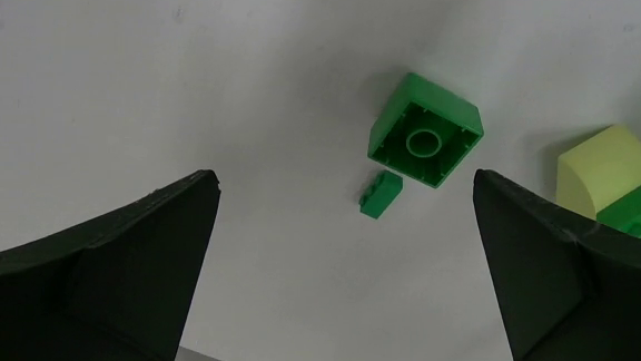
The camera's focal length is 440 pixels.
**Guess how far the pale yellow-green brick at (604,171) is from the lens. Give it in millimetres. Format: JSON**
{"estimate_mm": 163}

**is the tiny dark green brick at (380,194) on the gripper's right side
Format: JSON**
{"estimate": true}

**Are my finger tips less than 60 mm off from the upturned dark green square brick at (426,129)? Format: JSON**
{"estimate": true}

